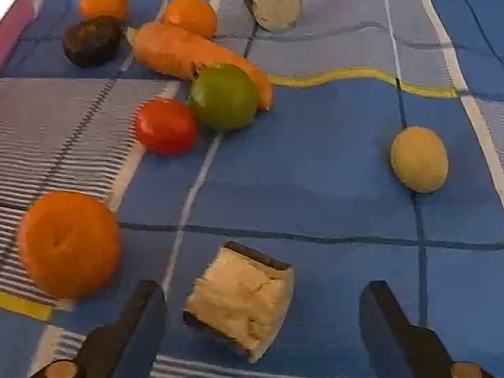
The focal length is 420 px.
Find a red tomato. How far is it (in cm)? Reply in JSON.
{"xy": [165, 128], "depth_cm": 18.6}
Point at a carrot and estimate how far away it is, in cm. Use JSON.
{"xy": [169, 50], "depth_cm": 22.5}
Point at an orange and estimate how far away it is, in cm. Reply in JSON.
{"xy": [70, 240], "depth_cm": 13.3}
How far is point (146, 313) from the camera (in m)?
0.100
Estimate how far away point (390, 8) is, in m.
0.270
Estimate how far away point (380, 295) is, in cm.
10.0
